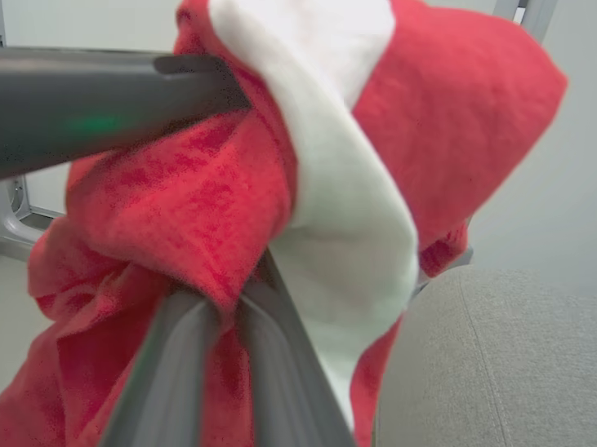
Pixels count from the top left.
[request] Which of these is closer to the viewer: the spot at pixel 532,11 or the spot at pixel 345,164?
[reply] The spot at pixel 345,164
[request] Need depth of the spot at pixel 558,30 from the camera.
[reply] 0.673 meters
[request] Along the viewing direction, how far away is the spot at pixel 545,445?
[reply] 0.331 meters
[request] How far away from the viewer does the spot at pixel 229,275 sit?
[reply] 0.085 meters
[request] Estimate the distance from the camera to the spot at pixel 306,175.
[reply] 0.091 meters
